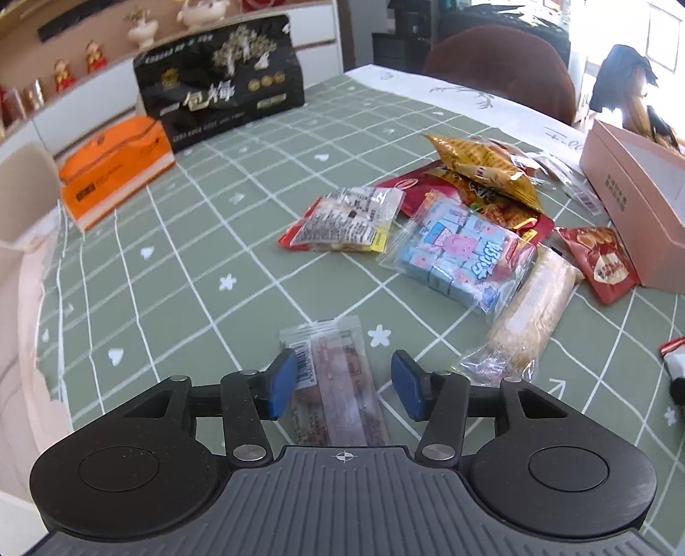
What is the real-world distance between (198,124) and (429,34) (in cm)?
214.5

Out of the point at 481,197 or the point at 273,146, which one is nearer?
the point at 481,197

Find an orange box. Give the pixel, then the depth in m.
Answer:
[111, 171], 0.290 m

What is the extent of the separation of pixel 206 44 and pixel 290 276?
1.227ft

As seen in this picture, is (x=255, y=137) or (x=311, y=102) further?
(x=311, y=102)

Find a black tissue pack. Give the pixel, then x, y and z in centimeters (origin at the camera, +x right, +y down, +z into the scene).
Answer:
(222, 103), at (-17.3, -25.6, 38.5)

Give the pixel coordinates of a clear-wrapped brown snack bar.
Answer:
(338, 394)

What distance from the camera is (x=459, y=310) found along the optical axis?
18.8cm

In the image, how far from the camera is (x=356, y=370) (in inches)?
5.90

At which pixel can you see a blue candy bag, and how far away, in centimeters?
(457, 252), 19.6 centimeters

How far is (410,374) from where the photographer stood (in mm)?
110

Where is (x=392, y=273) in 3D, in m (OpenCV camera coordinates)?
(0.032, -0.006, 0.211)

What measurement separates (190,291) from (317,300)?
96mm

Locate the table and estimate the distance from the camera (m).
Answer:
[171, 274], 0.229 m

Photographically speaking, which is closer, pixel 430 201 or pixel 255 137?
pixel 430 201

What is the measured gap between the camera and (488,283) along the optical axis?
18.2cm

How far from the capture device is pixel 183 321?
0.198 m

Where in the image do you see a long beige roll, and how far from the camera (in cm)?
[530, 308], 15.7 cm

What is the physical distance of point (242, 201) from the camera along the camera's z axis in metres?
0.281

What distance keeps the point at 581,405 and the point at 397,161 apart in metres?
0.269

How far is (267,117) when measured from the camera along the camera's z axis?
0.431 meters

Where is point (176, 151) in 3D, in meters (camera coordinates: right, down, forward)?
(-0.239, -0.188, 0.389)

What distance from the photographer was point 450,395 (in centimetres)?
8.5
